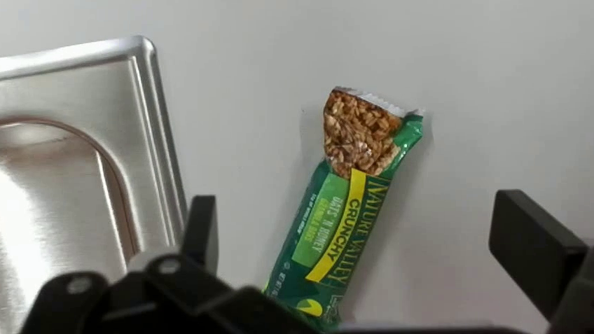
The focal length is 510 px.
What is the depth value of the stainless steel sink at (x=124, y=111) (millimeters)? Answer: 271 millimeters
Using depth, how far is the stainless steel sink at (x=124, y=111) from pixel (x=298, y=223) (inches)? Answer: 4.4 inches
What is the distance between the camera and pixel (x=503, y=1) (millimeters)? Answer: 279 millimeters
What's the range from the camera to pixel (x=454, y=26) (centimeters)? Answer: 28.0 centimeters
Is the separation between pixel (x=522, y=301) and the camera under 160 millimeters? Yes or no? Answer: no
